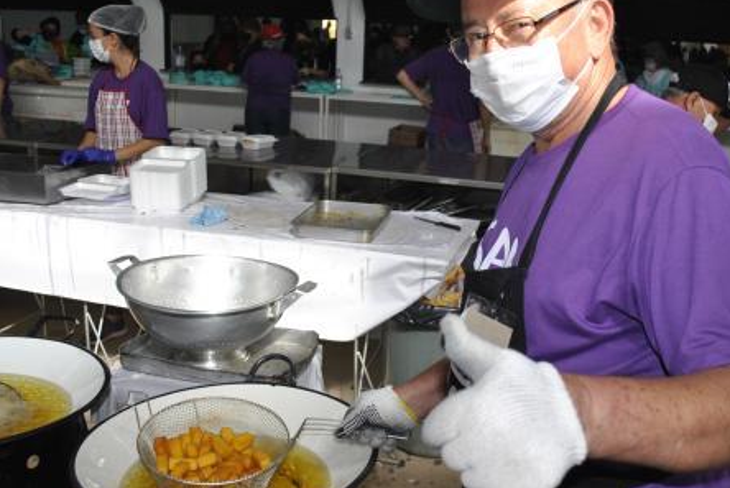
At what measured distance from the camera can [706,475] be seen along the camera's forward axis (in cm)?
98

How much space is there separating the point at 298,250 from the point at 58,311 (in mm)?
2422

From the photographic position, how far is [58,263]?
3.12 m

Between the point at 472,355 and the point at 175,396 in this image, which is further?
the point at 175,396

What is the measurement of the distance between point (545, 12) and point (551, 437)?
59 centimetres

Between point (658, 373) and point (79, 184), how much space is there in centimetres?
286

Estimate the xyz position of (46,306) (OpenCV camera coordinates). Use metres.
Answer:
(-1.91, 0.38, 4.68)

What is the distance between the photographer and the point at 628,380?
0.75 metres

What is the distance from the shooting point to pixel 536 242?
39.5 inches

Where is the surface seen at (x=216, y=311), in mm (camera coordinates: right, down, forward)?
(-352, 161, 1816)

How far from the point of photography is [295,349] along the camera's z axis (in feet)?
6.86

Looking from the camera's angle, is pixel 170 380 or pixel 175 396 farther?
pixel 170 380

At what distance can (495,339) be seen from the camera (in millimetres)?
1018

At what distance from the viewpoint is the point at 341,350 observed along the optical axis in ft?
13.6

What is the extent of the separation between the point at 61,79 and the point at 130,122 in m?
5.04

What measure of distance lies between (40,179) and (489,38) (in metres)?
2.56

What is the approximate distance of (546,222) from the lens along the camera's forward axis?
100cm

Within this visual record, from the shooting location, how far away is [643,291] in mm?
852

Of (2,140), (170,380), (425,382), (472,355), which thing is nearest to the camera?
(472,355)

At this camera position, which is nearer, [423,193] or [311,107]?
[423,193]

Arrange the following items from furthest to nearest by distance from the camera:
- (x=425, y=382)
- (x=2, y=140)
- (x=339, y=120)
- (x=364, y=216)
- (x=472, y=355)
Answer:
1. (x=339, y=120)
2. (x=2, y=140)
3. (x=364, y=216)
4. (x=425, y=382)
5. (x=472, y=355)

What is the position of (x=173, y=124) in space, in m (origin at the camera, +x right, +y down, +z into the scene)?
(-2.17, -1.37, 8.78)

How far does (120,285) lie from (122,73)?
2208 mm
